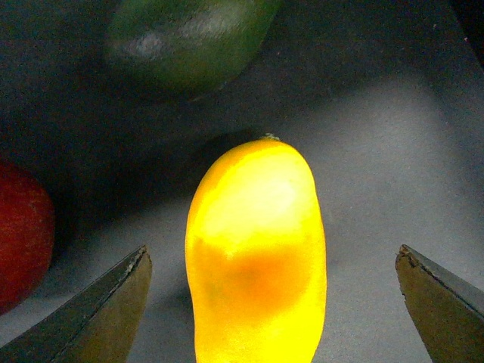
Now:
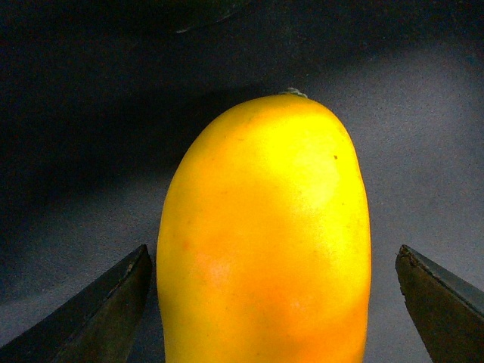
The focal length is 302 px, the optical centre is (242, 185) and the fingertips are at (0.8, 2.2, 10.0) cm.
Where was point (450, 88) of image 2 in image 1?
[400, 114]
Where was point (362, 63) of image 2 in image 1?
[328, 103]
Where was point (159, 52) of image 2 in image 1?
[178, 114]
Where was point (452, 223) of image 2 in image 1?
[411, 219]
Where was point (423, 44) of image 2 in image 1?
[376, 84]
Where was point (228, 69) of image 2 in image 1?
[228, 119]
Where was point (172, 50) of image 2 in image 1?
[187, 111]
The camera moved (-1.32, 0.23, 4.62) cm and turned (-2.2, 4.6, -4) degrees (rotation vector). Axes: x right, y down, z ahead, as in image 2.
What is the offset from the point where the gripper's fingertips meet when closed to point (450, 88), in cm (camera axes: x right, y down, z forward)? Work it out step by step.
In image 1: (400, 114)
Lens distortion: small
With the camera's turn undone = (400, 114) rotated by (2.2, -4.6, 4) degrees = (376, 115)
Disparity in x = 376 − 450 = -74 px
Pixels from centre = 376 − 242 = 134 px
Depth = (focal length × move right − pixels from centre × move ahead) / disparity = (302 × (-1.32) − 134 × 4.62) / (-74) = (-398.64 − 619.08) / (-74) = -1017.72 / (-74) = 13.8 cm
Right of the camera = (x − centre x) × depth / focal length = (450 − 242) × 13.8 / 302 = 9.5 cm
Down from the camera = (y − centre y) × depth / focal length = (88 − 185) × 13.8 / 302 = -4.4 cm
From the fingertips = (right, down, depth) − fingertips = (9.5, -4.4, 13.8) − (0.8, 2.2, 10.0) = (8.7, -6.6, 3.8) cm
Between the fingers? no
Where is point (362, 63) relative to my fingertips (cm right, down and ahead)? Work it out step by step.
In image 1: (328, 103)
Lens distortion: small
With the camera's turn undone = (328, 103) rotated by (2.2, -4.6, 4) degrees = (309, 98)
Disparity in x = 309 − 362 = -53 px
Pixels from centre = 309 − 242 = 67 px
Depth = (focal length × move right − pixels from centre × move ahead) / disparity = (302 × (-1.32) − 67 × 4.62) / (-53) = (-398.64 − 309.54) / (-53) = -708.18 / (-53) = 13.4 cm
Right of the camera = (x − centre x) × depth / focal length = (362 − 242) × 13.4 / 302 = 5.3 cm
Down from the camera = (y − centre y) × depth / focal length = (63 − 185) × 13.4 / 302 = -5.4 cm
From the fingertips = (right, down, depth) − fingertips = (5.3, -5.4, 13.4) − (0.8, 2.2, 10.0) = (4.5, -7.6, 3.4) cm
Between the fingers? no
